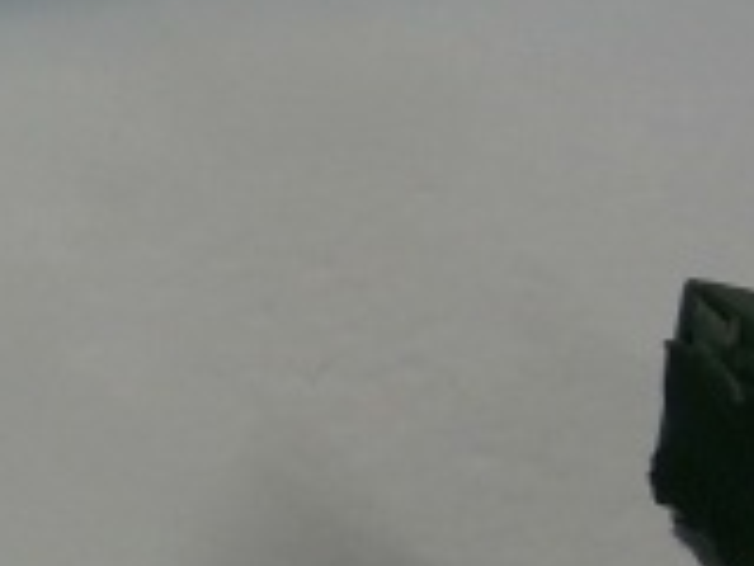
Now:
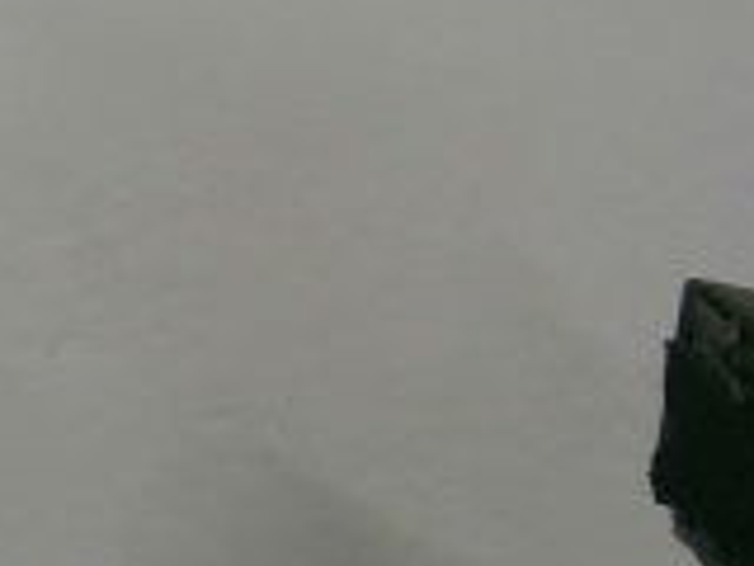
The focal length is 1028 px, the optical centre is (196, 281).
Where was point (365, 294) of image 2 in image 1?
[613, 344]
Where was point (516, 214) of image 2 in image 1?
out of view
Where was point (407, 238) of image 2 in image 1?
[653, 291]
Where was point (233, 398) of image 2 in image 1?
[487, 437]
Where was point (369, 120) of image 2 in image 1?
[612, 175]
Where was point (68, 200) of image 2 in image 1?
[323, 239]
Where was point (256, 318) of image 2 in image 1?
[507, 361]
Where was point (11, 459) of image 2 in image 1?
[277, 481]
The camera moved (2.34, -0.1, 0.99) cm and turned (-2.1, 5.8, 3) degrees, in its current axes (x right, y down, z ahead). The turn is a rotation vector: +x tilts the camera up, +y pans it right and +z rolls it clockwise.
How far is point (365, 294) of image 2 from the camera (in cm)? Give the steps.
In image 1: (613, 344)
Lens distortion: small
With the camera's turn undone = (613, 344) rotated by (2.1, -5.8, -3) degrees = (497, 286)
Shift in x = 497 - 365 = 132 px
Pixels from centre = 497 - 196 = 301 px
Depth = (focal length × move right - pixels from centre × move ahead) / shift = (1028 × 2.34 - 301 × 0.99) / 132 = (2405.52 - 297.99) / 132 = 2107.53 / 132 = 16.0 cm
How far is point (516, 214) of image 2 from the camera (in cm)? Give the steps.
In image 1: out of view, so can't triangulate
Depth ≈ 16.5 cm
